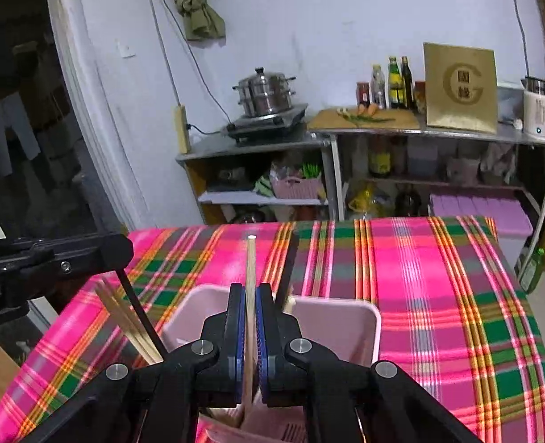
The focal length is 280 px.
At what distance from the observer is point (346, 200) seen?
1344 millimetres

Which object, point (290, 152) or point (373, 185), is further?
point (373, 185)

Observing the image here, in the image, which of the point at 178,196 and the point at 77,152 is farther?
the point at 77,152

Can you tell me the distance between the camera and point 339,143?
107.6 centimetres

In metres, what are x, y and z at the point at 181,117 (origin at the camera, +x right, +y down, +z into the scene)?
(-0.425, -0.499, 1.196)

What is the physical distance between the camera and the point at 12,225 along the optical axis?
5.815ft

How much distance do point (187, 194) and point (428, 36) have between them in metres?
1.49

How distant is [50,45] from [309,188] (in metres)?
2.30

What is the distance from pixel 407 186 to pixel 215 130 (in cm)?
111.5

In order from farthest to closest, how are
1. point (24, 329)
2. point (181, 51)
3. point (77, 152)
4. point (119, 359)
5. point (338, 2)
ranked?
1. point (77, 152)
2. point (181, 51)
3. point (338, 2)
4. point (24, 329)
5. point (119, 359)

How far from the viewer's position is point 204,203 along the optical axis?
1.43 metres

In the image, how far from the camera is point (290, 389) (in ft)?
0.22

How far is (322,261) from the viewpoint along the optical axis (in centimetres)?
42.2

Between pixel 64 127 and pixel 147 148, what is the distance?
2.08 meters

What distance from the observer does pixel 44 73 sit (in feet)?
5.62

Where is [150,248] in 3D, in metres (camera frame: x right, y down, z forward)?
(-0.259, 0.058, 0.543)

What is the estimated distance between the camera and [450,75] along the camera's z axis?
2.298ft

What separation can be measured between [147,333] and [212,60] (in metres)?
1.64

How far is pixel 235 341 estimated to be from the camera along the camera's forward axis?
0.08 m

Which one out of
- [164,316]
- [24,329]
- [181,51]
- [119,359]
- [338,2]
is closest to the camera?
[119,359]

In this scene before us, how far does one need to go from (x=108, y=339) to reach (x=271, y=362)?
0.39 meters

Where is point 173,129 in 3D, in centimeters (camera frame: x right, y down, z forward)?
(-47.1, -44.8, 121.2)

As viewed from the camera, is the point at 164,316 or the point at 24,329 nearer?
the point at 164,316
